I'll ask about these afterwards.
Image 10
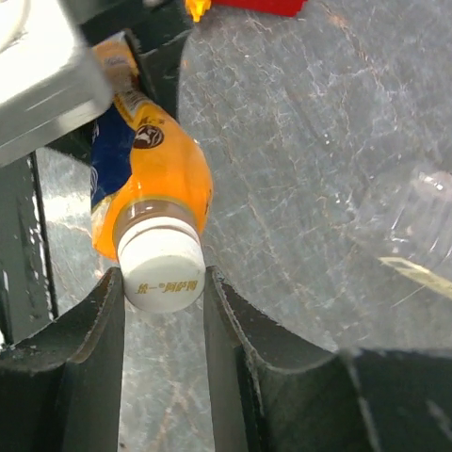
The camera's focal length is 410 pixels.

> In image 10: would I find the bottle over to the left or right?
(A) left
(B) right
A
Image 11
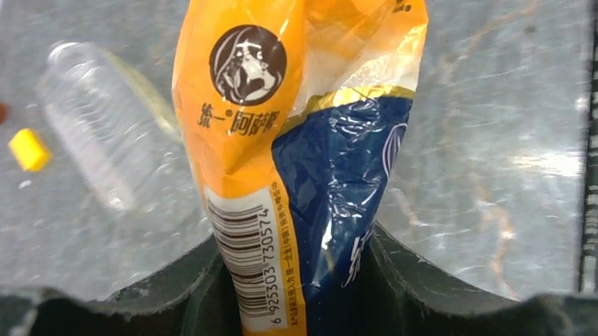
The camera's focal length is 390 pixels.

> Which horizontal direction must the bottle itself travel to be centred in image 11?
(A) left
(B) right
B
